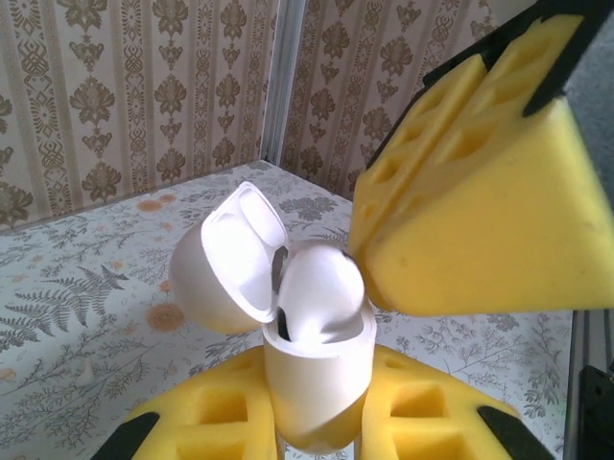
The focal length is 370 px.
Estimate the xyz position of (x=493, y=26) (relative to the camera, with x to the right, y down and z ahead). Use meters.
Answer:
(0.304, -0.339, 0.613)

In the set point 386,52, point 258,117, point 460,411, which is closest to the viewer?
point 460,411

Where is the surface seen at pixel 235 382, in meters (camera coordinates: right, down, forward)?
(-0.014, 0.029, 0.070)

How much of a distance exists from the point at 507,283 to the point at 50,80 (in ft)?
2.098

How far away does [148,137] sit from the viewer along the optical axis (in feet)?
2.225

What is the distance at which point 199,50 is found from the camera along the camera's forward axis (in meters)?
0.683

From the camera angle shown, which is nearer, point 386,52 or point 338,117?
point 386,52

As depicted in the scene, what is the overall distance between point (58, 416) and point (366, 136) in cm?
70.0

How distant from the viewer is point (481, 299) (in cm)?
6.1

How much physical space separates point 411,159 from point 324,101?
81.1 centimetres

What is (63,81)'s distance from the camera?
0.528 meters

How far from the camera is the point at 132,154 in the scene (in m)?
0.667

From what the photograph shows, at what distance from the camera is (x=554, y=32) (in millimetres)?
67

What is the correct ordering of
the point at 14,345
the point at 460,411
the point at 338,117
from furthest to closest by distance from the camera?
the point at 338,117, the point at 14,345, the point at 460,411

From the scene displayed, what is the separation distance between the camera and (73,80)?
0.536m

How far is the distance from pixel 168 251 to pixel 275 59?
0.529m

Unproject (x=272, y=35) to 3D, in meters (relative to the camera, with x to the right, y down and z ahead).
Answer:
(-0.082, -0.428, 0.816)

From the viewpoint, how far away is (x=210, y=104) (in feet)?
2.501

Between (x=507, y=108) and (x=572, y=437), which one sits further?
(x=572, y=437)

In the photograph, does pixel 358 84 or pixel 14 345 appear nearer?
pixel 14 345

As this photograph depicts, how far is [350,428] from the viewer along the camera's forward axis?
6.9 cm

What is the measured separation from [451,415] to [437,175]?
0.039 metres

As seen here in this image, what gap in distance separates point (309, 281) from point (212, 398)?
0.028 meters
